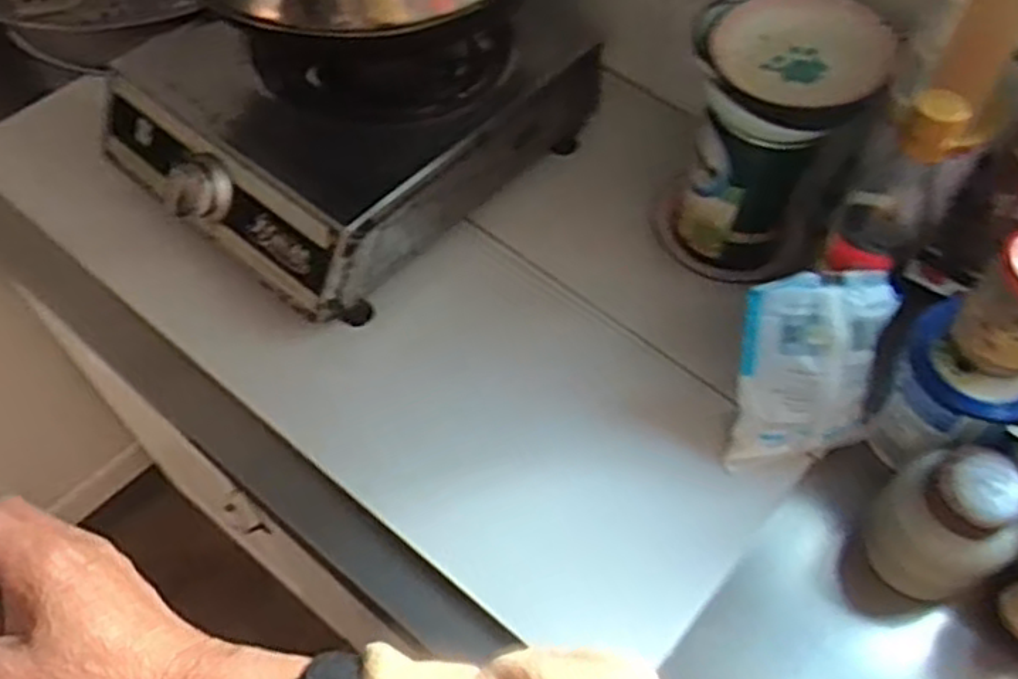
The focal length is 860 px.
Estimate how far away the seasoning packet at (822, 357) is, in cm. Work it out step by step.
Edge pixels: (810, 271), (810, 456)
Real span: about 13.9 cm
Span in pixels = 456 - 271 = 185 px
Distance = focal length * real span / span in pixels = 860 * 13.9 / 185 = 64.6 cm
